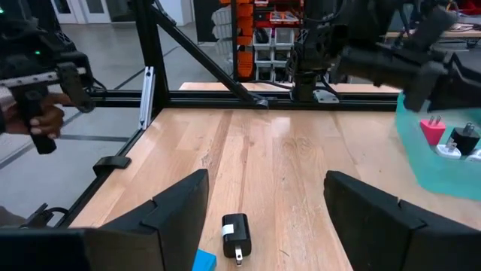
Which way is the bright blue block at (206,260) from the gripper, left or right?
left
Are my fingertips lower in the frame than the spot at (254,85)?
yes
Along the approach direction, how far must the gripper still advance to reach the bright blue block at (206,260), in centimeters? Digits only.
10.2
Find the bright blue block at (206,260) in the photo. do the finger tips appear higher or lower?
higher
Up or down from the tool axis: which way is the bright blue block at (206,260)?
down
